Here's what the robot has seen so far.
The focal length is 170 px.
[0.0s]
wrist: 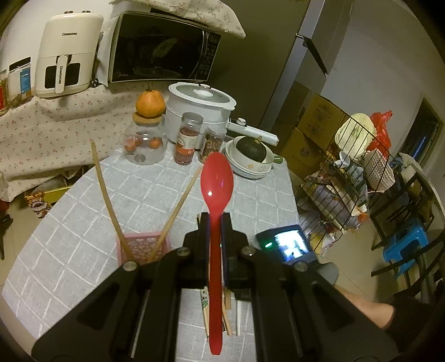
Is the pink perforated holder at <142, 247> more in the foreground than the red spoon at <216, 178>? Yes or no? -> no
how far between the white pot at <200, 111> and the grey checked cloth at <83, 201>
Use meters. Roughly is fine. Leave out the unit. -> 0.39
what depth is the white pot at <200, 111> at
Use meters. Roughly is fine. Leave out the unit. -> 0.47
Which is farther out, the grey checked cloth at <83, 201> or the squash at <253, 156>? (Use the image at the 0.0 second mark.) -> squash
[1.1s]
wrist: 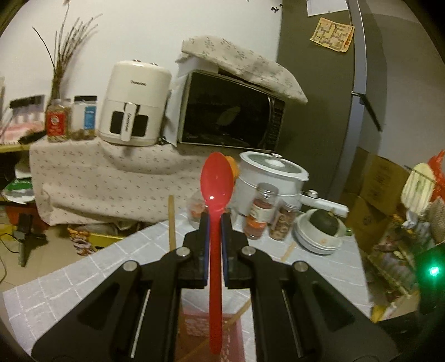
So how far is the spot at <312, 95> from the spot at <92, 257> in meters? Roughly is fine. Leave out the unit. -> 1.05
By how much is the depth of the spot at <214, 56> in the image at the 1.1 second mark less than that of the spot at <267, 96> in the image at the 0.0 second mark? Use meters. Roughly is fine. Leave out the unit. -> 0.29
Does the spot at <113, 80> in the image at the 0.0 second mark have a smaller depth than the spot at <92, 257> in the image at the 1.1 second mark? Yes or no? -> no
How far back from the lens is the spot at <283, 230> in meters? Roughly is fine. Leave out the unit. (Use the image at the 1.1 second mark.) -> 0.43
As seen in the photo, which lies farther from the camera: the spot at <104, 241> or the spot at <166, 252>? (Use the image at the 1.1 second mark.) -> spot at <104, 241>
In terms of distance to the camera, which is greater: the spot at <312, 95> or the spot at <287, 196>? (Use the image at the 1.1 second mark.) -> spot at <312, 95>
